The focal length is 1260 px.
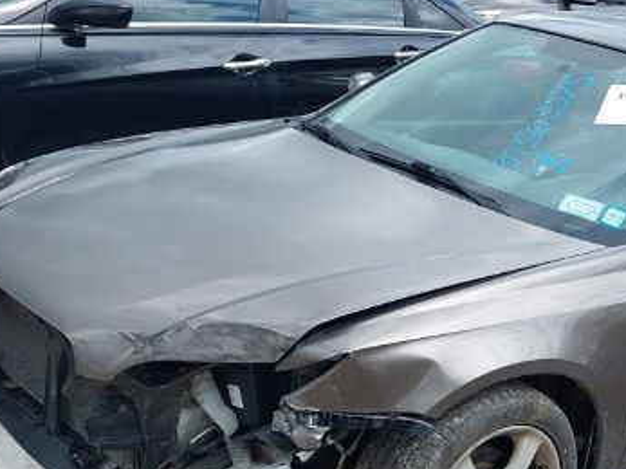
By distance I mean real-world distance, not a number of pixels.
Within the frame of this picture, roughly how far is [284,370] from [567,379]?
84 centimetres

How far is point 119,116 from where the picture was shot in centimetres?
608

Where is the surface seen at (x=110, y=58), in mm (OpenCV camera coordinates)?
(-905, -791, 5997)

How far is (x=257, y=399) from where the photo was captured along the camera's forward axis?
10.5ft

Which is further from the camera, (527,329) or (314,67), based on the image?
(314,67)

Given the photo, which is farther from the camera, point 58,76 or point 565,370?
point 58,76

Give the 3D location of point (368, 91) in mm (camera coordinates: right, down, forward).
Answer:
(208, -522, 4685)

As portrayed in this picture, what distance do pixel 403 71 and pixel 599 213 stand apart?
1.28 meters

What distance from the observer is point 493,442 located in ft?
11.3

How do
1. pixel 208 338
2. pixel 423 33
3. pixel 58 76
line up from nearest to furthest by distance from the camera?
1. pixel 208 338
2. pixel 58 76
3. pixel 423 33

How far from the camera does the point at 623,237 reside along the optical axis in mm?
3605

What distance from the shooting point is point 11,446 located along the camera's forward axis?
11.3 ft

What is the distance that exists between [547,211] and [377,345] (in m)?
0.90

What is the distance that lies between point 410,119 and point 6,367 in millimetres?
1584

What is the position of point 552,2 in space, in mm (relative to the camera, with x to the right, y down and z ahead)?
(2241, -2166, 11820)

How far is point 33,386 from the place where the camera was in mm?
3557

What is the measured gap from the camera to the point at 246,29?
20.8 feet

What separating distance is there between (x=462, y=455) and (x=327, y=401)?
436 millimetres

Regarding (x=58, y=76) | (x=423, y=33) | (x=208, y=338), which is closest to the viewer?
(x=208, y=338)

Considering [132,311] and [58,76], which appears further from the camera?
[58,76]

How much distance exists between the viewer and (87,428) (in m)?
3.36

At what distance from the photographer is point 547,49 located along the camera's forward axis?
4454 millimetres

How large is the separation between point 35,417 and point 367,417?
983mm
